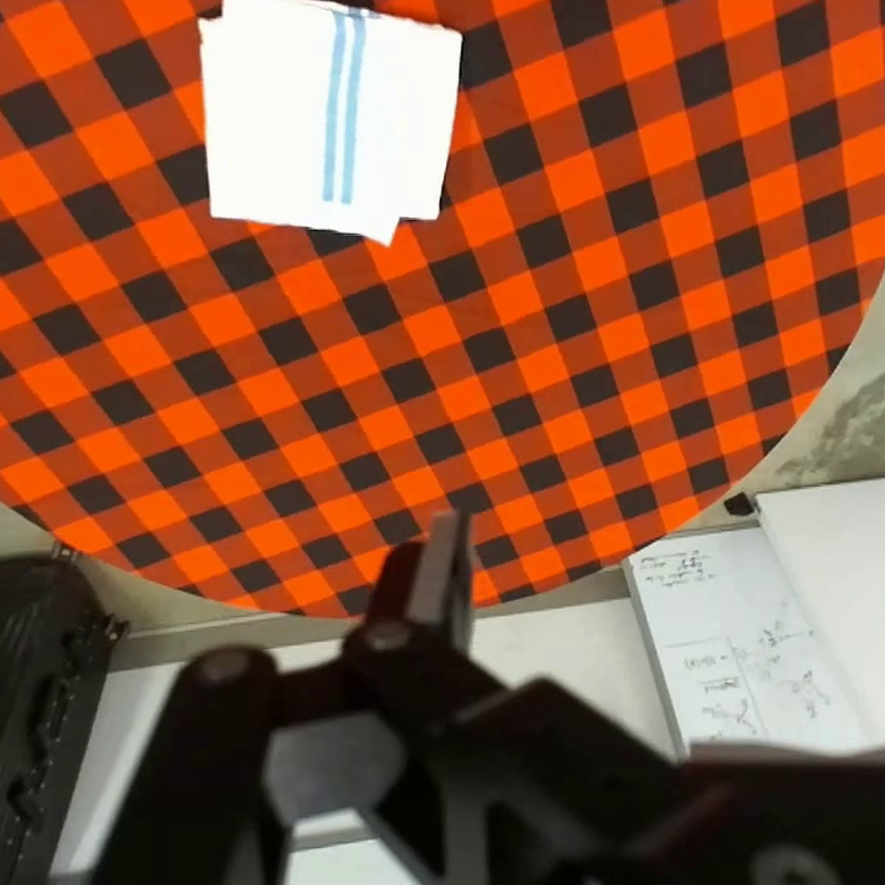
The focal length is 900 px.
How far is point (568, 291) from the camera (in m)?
0.803
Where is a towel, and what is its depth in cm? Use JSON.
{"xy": [328, 75], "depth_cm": 66.4}
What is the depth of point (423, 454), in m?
0.885
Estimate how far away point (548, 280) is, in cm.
79.4
